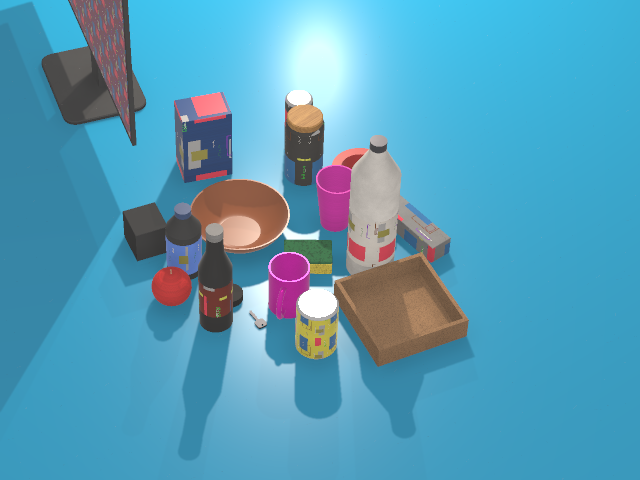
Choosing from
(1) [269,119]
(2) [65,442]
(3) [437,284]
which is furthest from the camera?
(1) [269,119]

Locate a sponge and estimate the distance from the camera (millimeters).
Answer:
(313, 253), 3232 millimeters

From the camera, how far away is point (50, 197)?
3.360 meters

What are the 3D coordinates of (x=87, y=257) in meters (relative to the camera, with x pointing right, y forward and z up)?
(-0.428, 3.254, -0.032)

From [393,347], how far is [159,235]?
1.603ft

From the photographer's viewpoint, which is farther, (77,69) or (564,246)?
(77,69)

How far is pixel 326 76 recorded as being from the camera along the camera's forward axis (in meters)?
3.628

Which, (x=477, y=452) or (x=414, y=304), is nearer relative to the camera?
(x=477, y=452)

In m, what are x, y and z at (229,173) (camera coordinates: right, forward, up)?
(-0.175, 3.414, 0.128)

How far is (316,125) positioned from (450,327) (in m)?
0.476

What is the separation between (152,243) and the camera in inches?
127.32

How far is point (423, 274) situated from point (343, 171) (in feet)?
0.807

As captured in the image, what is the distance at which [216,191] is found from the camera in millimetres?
3331

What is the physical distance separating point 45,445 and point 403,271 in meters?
0.729

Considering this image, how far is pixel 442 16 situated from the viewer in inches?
148.61

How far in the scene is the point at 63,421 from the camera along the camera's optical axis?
2.988 meters

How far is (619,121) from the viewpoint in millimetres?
3558

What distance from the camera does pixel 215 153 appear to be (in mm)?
3365
